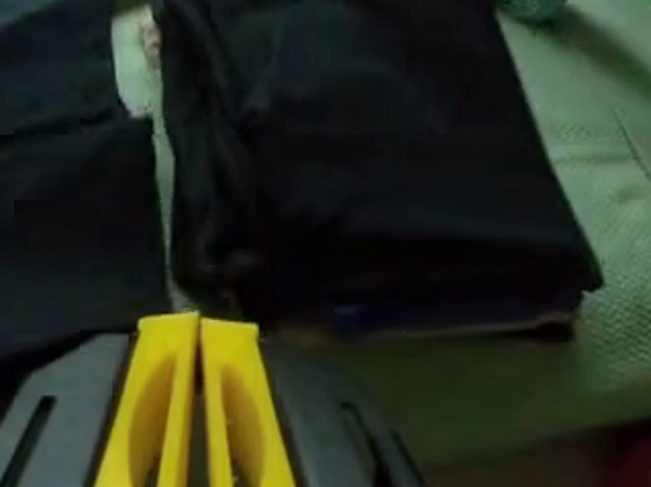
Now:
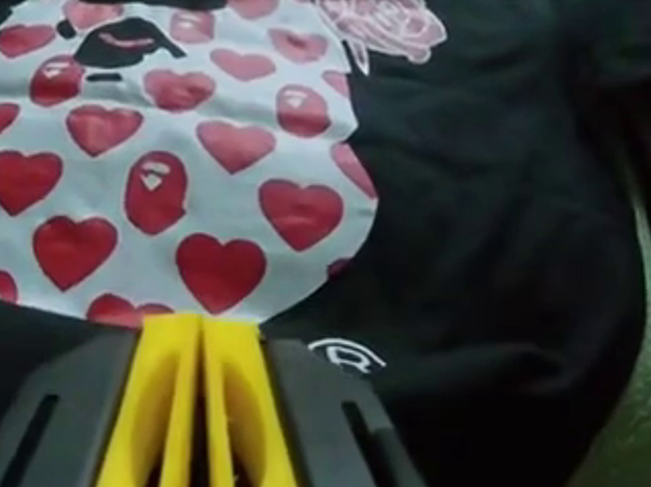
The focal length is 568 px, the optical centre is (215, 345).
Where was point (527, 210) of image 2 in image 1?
[29, 241]
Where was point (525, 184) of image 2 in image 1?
[33, 217]
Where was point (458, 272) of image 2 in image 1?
out of view
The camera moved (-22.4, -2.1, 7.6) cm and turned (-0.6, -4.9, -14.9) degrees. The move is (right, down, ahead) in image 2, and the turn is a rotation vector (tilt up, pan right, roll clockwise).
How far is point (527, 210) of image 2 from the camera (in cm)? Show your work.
Same point in image 1: (29, 241)
Lens distortion: too large to triangulate
Depth by eye ~ 26.3 cm
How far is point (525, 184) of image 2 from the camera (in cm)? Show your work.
Same point in image 1: (33, 217)
Lens distortion: too large to triangulate
Depth by eye ~ 27.0 cm
